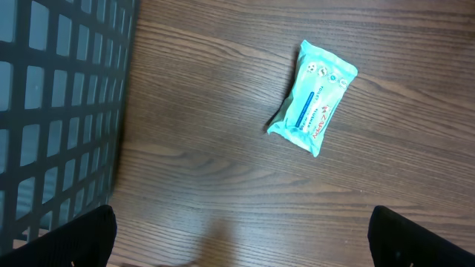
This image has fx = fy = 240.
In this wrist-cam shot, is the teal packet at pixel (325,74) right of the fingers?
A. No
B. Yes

B

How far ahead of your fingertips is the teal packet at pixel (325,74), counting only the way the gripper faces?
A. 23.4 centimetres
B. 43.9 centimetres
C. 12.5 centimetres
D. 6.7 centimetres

A

